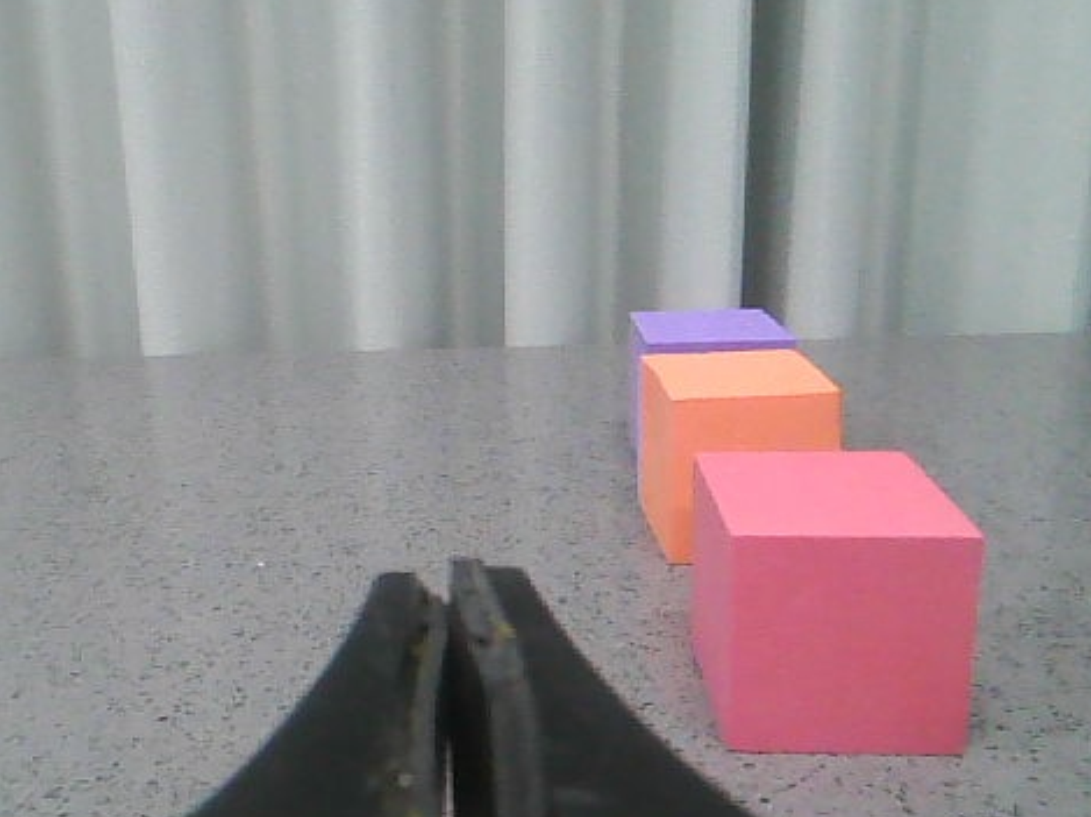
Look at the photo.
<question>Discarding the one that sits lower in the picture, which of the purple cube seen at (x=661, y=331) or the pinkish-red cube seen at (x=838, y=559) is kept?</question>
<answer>the purple cube</answer>
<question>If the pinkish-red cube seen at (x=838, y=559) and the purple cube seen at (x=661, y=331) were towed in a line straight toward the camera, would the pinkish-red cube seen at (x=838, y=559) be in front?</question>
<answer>yes</answer>
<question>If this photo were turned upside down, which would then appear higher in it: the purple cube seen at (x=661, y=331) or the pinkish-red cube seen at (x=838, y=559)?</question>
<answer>the pinkish-red cube</answer>
